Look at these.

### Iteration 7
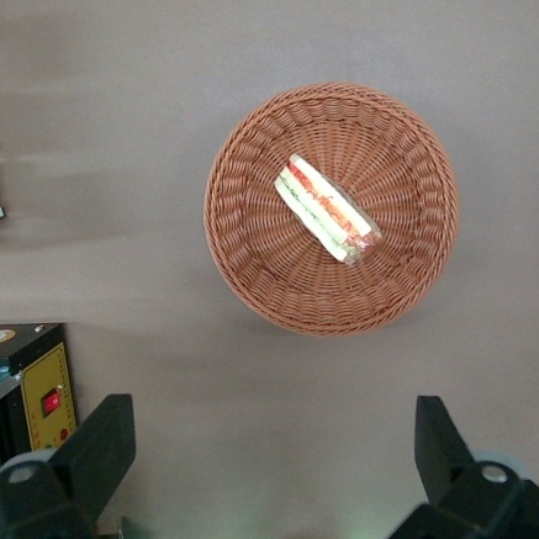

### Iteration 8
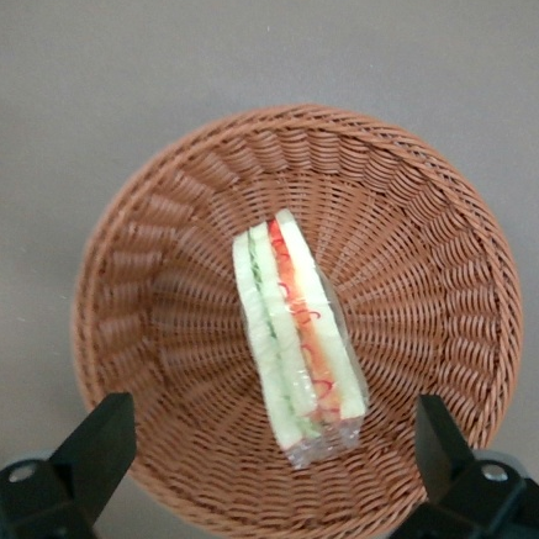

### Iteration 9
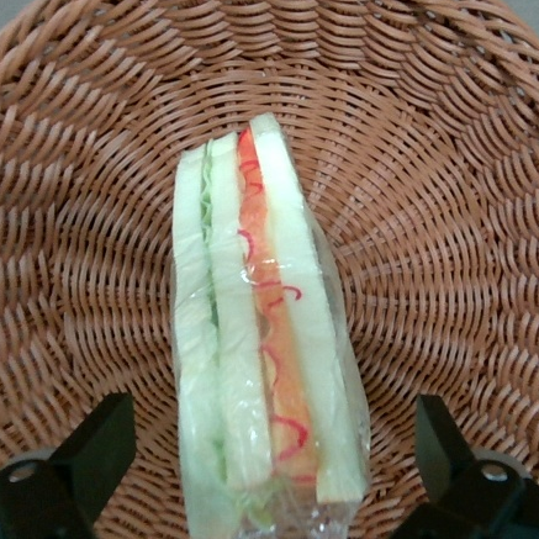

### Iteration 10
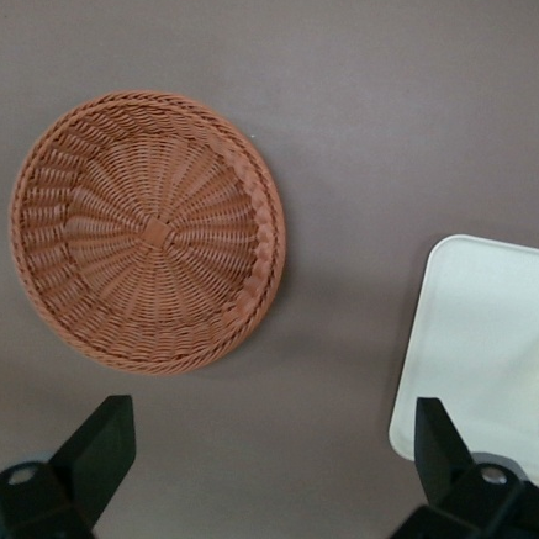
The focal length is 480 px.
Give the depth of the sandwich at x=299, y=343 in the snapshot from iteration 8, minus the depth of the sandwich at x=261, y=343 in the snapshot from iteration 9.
12 centimeters

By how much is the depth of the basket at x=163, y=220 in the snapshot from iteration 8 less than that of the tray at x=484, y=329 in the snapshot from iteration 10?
20 centimeters

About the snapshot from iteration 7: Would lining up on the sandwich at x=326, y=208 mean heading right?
yes

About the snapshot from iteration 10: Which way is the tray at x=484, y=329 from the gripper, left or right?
right

